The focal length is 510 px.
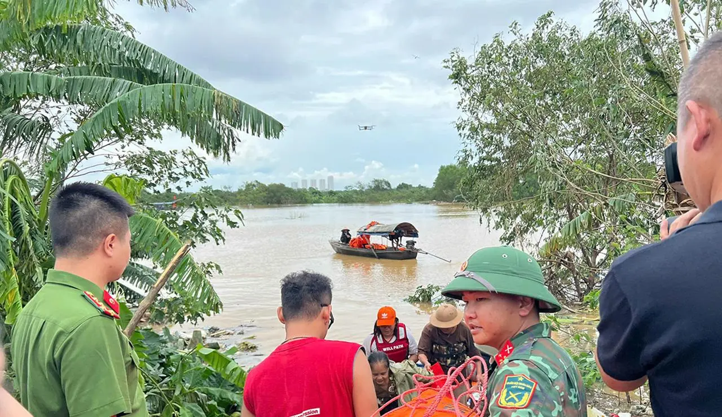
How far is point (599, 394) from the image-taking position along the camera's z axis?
5.95 metres

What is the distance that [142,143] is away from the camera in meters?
9.48

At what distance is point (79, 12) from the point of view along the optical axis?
472cm

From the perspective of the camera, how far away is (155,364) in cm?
469

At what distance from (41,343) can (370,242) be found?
24.0 metres

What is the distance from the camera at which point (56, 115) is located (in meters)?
8.47

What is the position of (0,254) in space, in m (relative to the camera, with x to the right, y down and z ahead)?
(-2.43, 0.31, 3.43)

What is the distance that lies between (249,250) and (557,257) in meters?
20.7

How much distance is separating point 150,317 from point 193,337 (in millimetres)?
930

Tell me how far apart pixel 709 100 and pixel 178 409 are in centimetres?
407

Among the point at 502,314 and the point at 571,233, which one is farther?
the point at 571,233

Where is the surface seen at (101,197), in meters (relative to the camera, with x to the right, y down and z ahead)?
(-1.08, -0.05, 2.13)

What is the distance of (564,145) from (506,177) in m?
2.61

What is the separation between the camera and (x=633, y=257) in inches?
43.2

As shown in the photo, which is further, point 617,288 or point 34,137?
point 34,137

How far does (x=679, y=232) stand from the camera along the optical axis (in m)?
1.09

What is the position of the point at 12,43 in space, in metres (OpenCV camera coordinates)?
(-3.83, -1.81, 5.60)

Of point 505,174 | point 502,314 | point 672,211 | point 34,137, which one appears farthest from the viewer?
point 505,174

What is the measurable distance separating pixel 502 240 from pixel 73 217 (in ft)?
37.9

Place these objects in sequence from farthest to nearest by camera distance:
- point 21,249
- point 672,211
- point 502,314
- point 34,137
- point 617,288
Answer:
1. point 34,137
2. point 21,249
3. point 672,211
4. point 502,314
5. point 617,288

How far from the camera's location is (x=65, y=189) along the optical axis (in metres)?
2.19

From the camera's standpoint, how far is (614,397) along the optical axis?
5.89 m

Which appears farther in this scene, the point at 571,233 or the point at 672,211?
the point at 571,233
